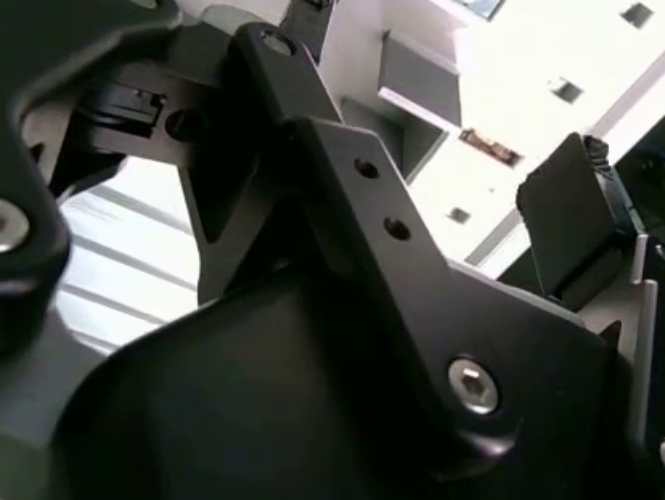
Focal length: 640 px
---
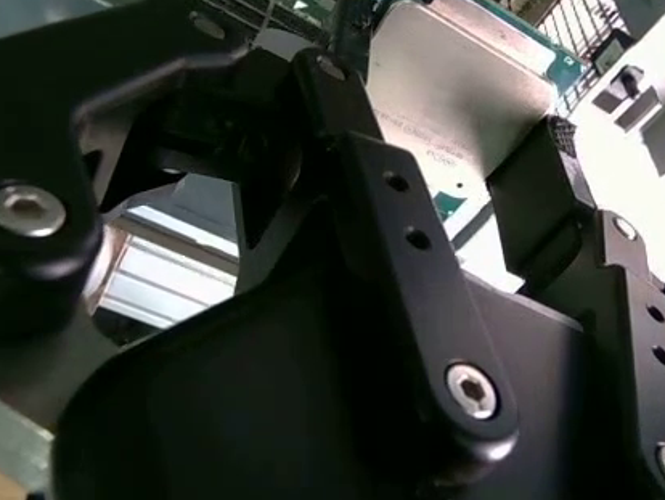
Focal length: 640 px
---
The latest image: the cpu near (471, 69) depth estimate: 144 millimetres.
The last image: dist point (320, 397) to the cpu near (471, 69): 99 millimetres.
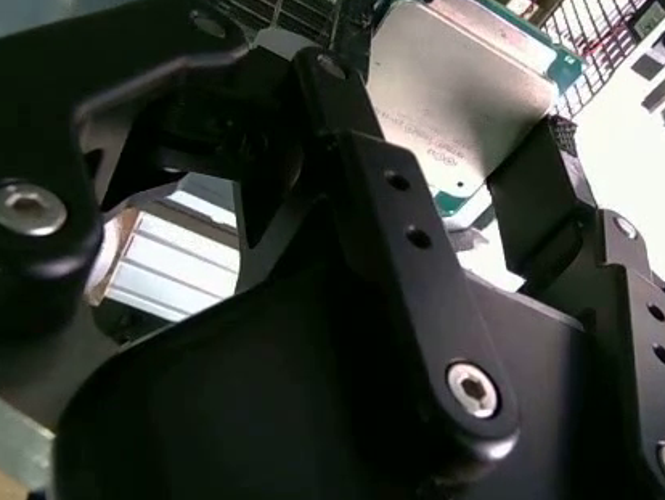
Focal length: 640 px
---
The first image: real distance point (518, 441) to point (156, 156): 79 millimetres.
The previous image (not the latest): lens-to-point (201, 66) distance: 102 millimetres.
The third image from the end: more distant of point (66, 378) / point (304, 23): Point (304, 23).
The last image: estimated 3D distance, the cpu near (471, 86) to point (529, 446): 94 millimetres.
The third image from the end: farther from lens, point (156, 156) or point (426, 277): Point (156, 156).
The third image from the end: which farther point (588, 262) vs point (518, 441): Point (588, 262).
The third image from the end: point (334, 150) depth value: 91 millimetres.
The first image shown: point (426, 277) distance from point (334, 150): 24 millimetres.
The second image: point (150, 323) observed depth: 634 millimetres.
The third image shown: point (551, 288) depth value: 120 millimetres.
